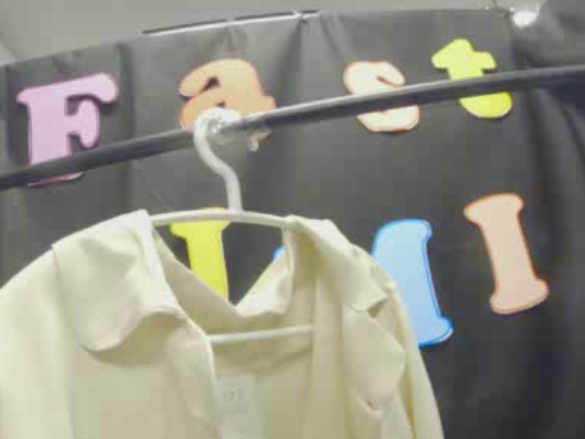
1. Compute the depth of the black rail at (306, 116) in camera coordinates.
The camera is 16 in from the black rail at (306, 116).
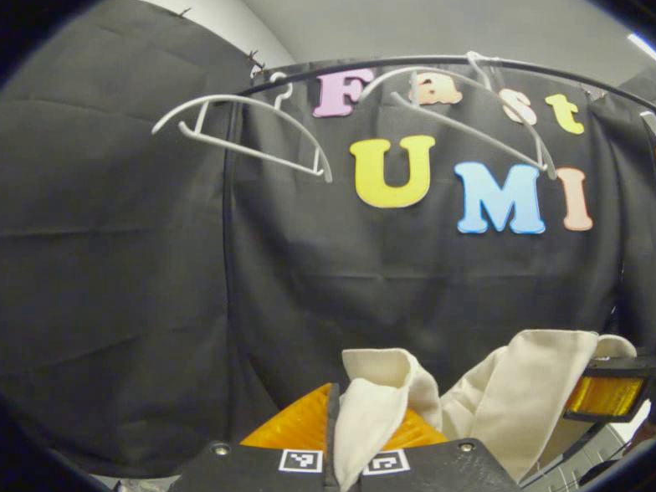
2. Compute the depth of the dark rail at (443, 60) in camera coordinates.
The camera is 12 in from the dark rail at (443, 60).
